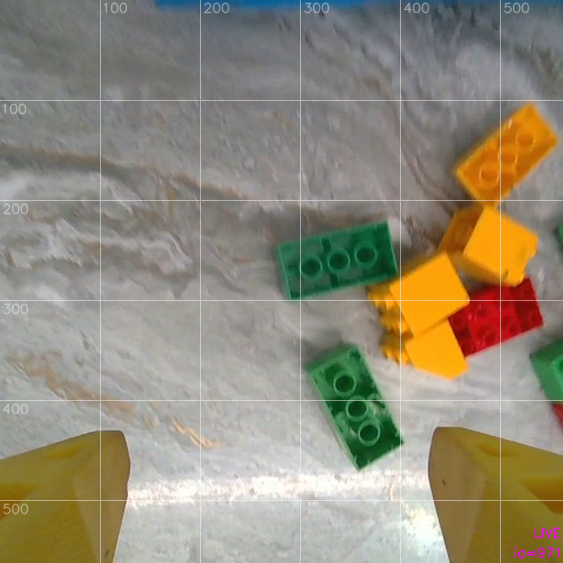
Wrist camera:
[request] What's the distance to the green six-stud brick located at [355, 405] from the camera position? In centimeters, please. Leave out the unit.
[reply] 26.4
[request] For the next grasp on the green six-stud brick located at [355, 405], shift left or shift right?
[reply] right
